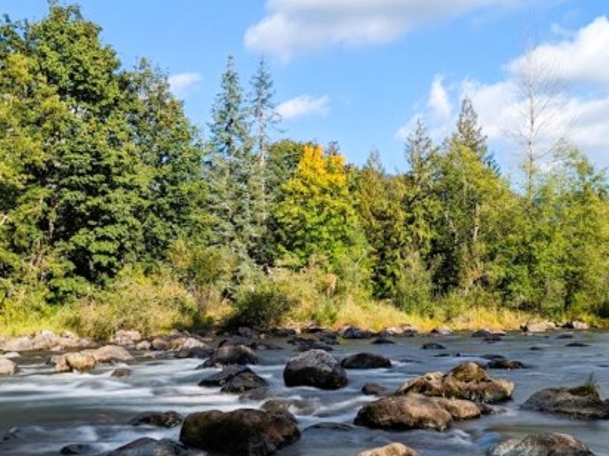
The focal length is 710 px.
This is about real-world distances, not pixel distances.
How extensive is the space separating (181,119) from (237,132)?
766cm

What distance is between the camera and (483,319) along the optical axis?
132 feet

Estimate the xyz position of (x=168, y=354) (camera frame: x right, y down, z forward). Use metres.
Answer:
(-4.62, 4.29, 23.88)

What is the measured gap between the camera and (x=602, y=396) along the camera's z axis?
13894 mm

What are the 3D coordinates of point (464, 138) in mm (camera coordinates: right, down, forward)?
(15672, -8798, 69975)

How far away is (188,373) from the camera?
18547 mm

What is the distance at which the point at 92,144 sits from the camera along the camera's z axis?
38783 mm

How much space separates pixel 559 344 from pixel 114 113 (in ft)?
92.6

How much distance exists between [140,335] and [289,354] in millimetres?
9313

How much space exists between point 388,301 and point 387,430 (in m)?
32.9

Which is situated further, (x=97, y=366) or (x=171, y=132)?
(x=171, y=132)

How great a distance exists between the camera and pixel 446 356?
74.4ft

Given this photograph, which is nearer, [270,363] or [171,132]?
[270,363]

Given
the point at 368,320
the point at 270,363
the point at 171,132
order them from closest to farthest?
1. the point at 270,363
2. the point at 368,320
3. the point at 171,132

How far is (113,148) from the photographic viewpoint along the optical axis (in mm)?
39962

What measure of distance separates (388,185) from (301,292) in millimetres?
21627

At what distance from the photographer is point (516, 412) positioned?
12.0 m

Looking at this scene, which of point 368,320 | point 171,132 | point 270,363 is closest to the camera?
point 270,363

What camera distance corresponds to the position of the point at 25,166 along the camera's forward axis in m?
39.2

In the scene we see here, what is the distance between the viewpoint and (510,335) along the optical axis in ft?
110

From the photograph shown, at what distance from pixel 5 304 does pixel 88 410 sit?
21.0 metres

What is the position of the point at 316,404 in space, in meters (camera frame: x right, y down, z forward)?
(0.21, 3.25, 13.04)

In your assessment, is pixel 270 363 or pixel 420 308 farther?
pixel 420 308
